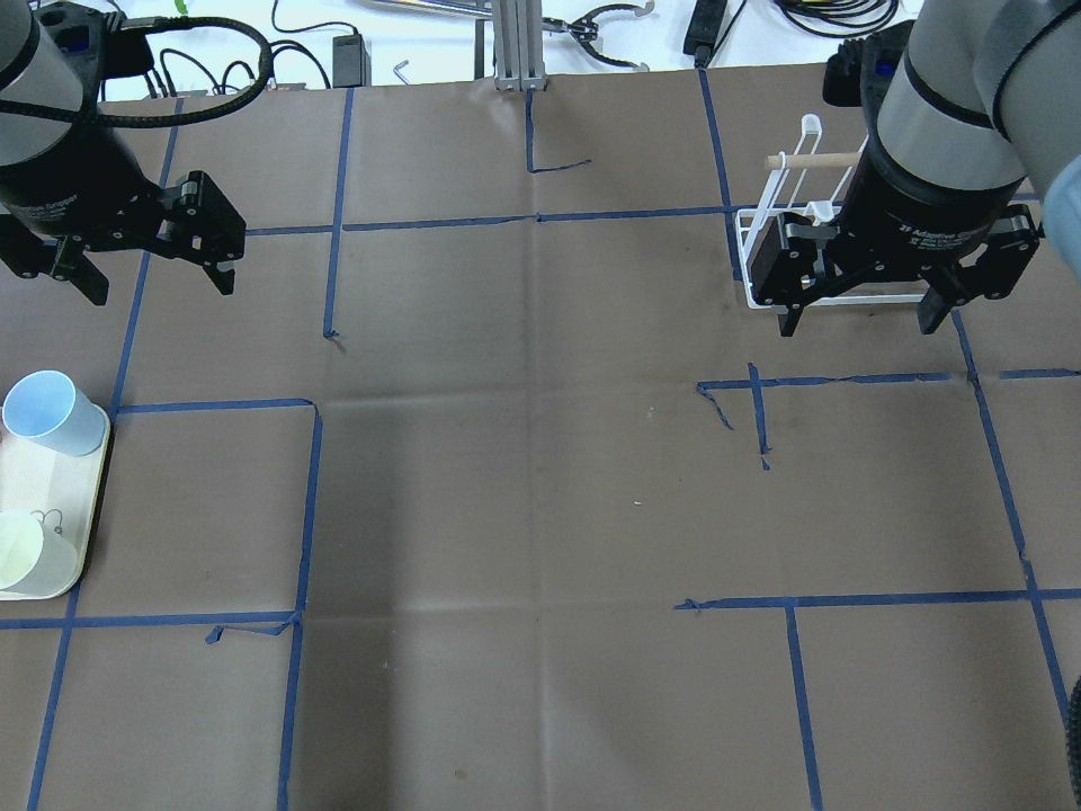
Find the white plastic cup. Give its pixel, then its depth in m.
(10, 551), 0.803 m
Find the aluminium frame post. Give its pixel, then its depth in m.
(518, 61), 1.027 m
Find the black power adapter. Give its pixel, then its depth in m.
(350, 60), 1.212 m
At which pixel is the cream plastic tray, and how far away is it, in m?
(19, 475), 0.873 m
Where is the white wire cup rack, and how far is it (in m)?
(805, 185), 0.975 m
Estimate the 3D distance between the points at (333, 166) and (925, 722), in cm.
92.0
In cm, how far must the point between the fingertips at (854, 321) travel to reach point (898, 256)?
12.6
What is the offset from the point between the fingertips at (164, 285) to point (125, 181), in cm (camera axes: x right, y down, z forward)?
3.0, -4.1, -11.8
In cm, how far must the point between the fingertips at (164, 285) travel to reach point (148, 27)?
17.7
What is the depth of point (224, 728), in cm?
75.7
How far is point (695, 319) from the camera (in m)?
0.91
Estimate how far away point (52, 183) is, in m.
0.41
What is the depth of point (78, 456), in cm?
87.7
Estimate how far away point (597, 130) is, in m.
1.04
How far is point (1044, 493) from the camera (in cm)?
80.4
